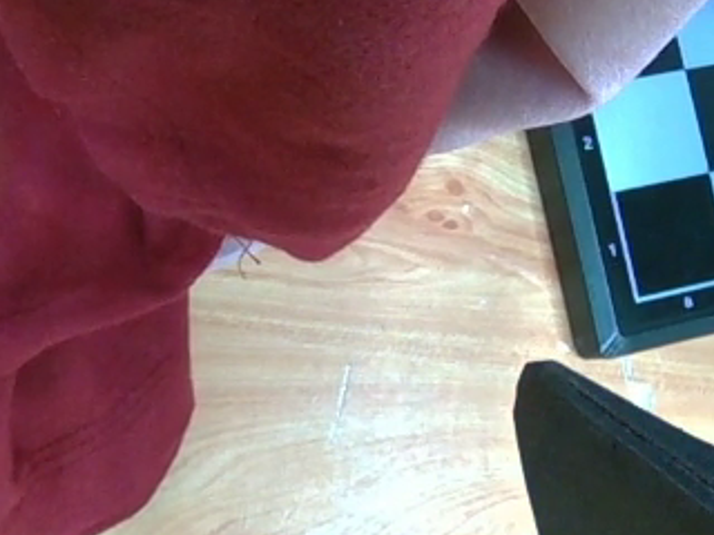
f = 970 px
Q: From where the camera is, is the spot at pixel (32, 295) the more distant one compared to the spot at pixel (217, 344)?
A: No
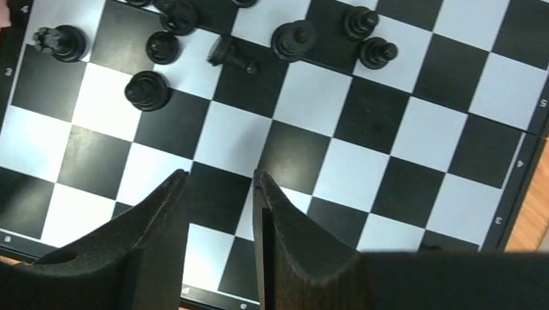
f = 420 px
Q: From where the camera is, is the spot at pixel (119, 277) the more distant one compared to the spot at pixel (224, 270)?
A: No
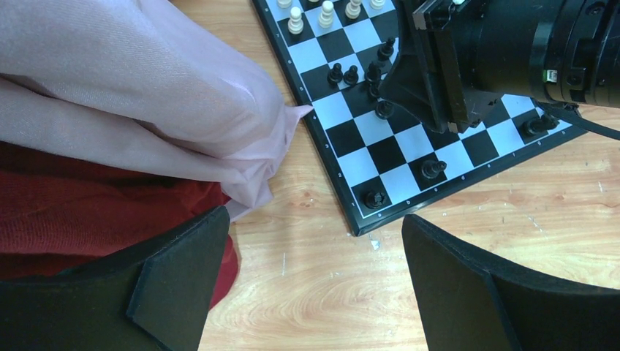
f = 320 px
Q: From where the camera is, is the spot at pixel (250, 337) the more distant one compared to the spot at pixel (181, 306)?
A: Yes
